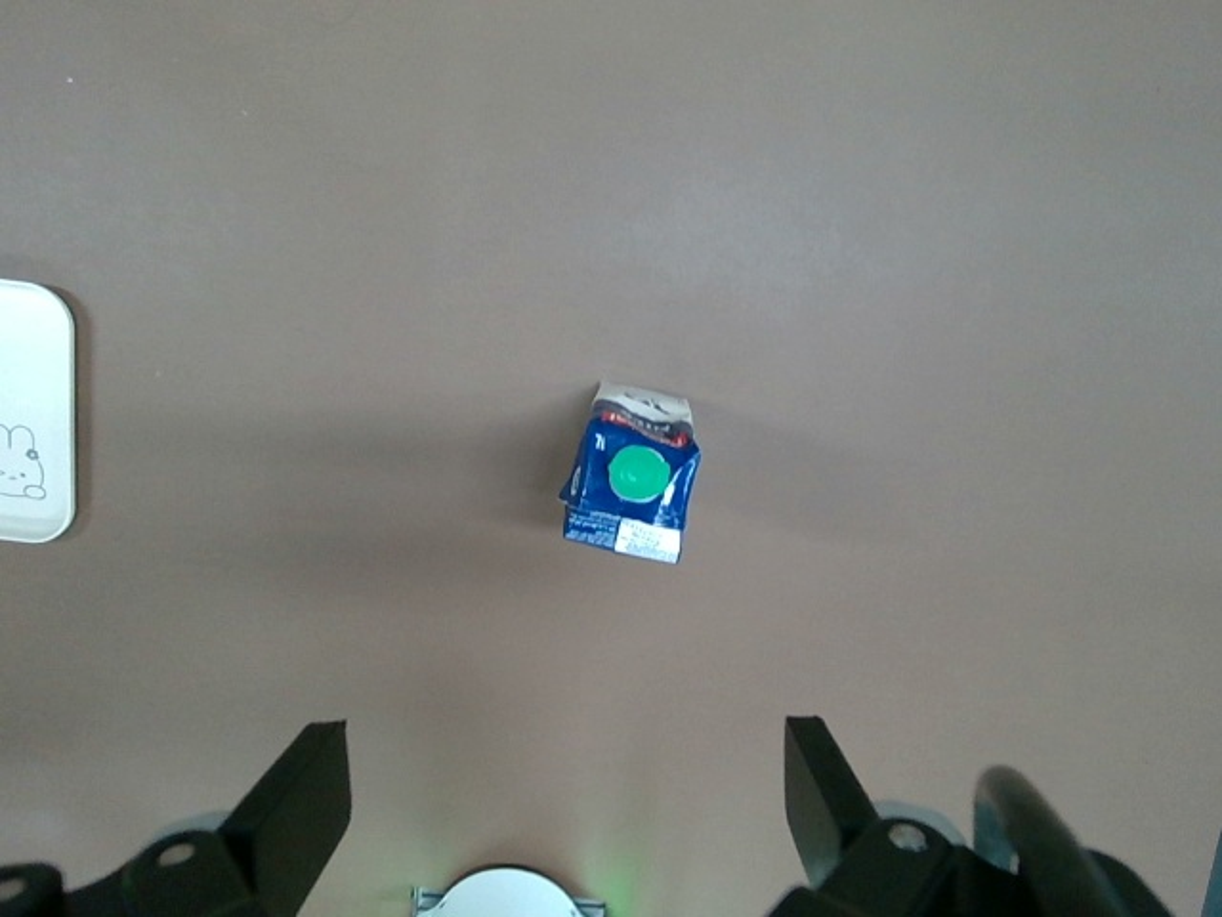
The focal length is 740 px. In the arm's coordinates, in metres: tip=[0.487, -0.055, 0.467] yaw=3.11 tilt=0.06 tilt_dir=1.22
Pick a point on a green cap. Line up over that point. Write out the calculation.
Green cap: pixel (638, 469)
Spot straight below the gripper: (602, 480)
Offset right in the image ≈ 0.022 m
Offset up in the image ≈ 0.007 m
Image right, in the arm's axes = (cos(yaw), sin(yaw)) = (cos(3.11), sin(3.11)) = (-1.000, 0.032)
Image up, in the arm's axes = (-sin(yaw), cos(yaw)) = (-0.032, -1.000)
Move = offset right × image right + offset up × image up = 0.022 × (-1.000, 0.032) + 0.007 × (-0.032, -1.000) = (-0.022, -0.006) m
New position = tip + move = (0.487, -0.055) + (-0.022, -0.006) = (0.465, -0.061) m
Distance to move = √((-0.022)² + (-0.006)²) = 0.023 m
Lined up to begin with (within 0.02 m)? 0.023 ≥ 0.02, so no
